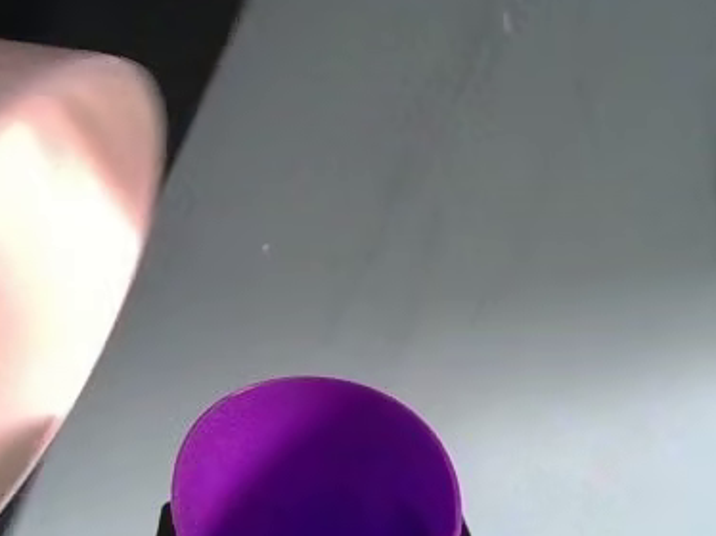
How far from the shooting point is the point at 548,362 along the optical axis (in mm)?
796

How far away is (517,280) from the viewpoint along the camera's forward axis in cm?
80.1

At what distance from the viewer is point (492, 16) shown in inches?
32.31

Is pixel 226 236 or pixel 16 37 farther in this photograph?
pixel 226 236

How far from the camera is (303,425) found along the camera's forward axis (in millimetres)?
163

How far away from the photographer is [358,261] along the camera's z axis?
0.794 m

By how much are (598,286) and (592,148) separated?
143 millimetres

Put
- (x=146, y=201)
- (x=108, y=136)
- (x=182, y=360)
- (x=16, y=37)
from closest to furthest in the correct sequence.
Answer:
1. (x=108, y=136)
2. (x=146, y=201)
3. (x=16, y=37)
4. (x=182, y=360)

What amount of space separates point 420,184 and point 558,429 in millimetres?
284

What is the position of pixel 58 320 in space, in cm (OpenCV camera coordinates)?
(-9.5, 1.7, 23.1)

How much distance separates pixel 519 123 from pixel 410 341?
255mm

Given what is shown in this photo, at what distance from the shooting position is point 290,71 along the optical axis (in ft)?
2.645

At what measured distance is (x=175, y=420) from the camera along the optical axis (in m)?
0.774

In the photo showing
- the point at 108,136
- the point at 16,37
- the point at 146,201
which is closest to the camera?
the point at 108,136

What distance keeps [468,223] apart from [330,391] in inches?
25.85

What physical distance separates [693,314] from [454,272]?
9.55 inches

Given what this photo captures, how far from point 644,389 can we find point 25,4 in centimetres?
71.4

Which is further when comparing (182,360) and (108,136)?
(182,360)

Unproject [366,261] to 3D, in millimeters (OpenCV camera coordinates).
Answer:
(7, -7, 794)

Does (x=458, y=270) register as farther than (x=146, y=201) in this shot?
Yes

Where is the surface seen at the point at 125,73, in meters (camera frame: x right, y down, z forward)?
(-0.053, -0.045, 0.168)

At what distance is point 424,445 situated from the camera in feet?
0.511

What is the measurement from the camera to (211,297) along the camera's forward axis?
2.573 feet
